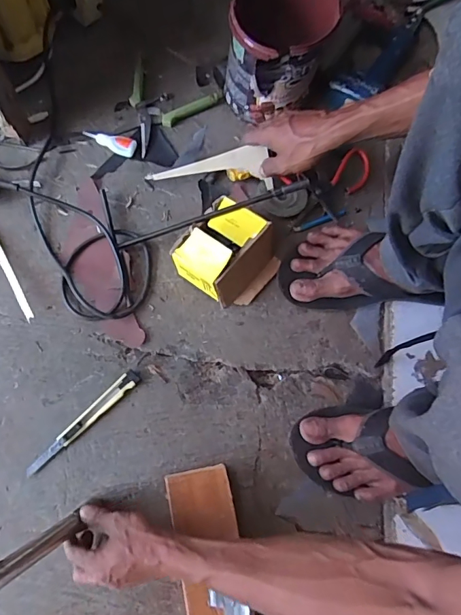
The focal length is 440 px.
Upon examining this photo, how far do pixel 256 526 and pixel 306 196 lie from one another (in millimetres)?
458

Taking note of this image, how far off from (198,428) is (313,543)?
0.218 meters

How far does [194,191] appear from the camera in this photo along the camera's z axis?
668 millimetres

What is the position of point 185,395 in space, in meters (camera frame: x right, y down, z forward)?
(-0.065, 0.120, 0.588)

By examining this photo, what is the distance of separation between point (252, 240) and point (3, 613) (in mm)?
550

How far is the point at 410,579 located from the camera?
0.340 meters

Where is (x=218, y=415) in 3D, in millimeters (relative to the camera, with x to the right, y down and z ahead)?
(-20, 145, 584)

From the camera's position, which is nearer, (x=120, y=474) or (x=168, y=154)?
(x=120, y=474)

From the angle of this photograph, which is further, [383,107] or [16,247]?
[16,247]

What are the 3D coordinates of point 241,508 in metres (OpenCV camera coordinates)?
(0.009, 0.254, 0.552)

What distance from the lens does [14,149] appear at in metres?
0.652

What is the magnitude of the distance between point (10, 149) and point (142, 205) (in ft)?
0.738

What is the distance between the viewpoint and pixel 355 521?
574 millimetres

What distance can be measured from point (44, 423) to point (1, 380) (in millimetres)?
84

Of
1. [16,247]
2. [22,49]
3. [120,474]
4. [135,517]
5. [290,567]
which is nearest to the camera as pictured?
[290,567]

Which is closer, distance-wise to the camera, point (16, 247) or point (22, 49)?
point (16, 247)

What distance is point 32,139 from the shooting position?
2.178ft

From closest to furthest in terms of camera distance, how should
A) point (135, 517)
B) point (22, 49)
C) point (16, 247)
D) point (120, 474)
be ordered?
point (135, 517) → point (120, 474) → point (16, 247) → point (22, 49)

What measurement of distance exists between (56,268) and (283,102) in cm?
41.0

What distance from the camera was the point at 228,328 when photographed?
2.041ft

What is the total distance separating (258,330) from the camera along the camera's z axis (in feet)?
2.055

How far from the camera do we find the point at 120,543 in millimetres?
443

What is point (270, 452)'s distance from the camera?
22.91 inches
